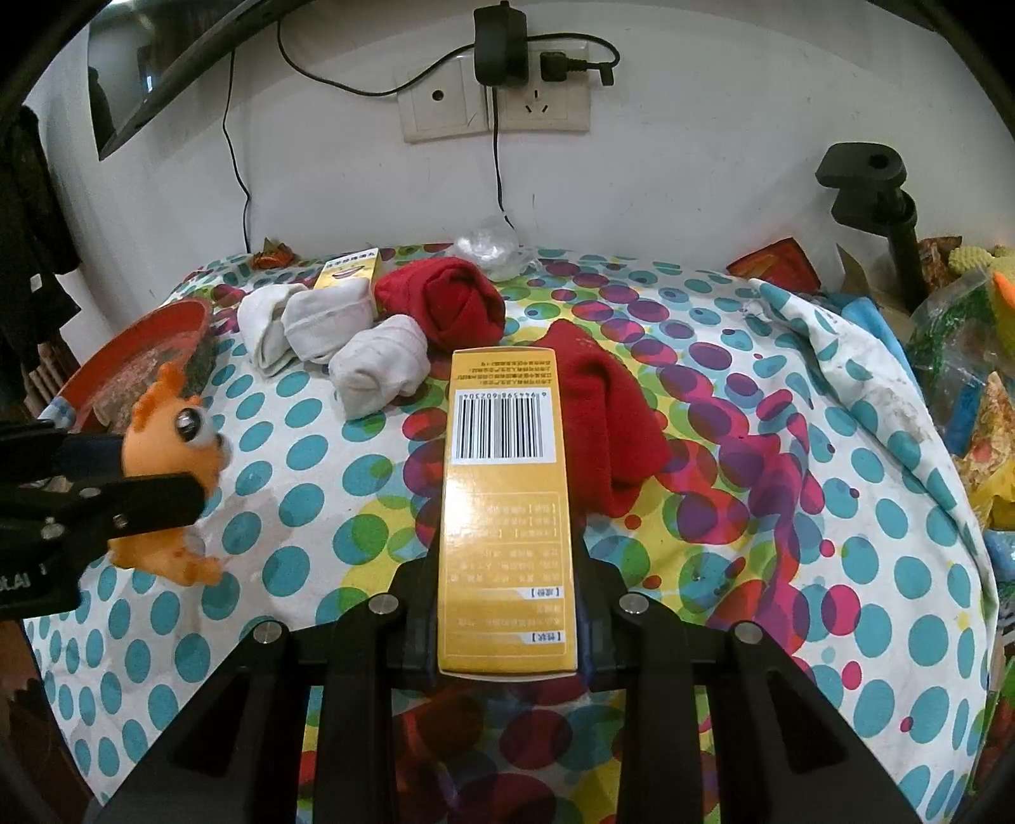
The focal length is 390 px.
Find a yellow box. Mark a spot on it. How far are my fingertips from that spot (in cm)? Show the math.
Where the fingertips would meet: pixel (510, 537), depth ~ 12.9 cm
Yellow box: pixel (505, 593), depth ~ 7.8 cm
Ahead = object depth - fingertip depth = 7.8 - 12.9 = -5.1 cm
Right of the fingertips ~ -0.1 cm
Down from the fingertips ~ -0.2 cm
Distance = sqrt(ahead**2 + right**2 + down**2) = sqrt((-5.1)**2 + (-0.1)**2 + (-0.2)**2) = 5.1 cm
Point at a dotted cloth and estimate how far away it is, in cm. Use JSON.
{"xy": [809, 508], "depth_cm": 13.7}
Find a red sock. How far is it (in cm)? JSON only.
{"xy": [452, 302], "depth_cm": 20.3}
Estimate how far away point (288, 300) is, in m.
0.22
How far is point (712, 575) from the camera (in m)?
0.12
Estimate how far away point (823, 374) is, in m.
0.18
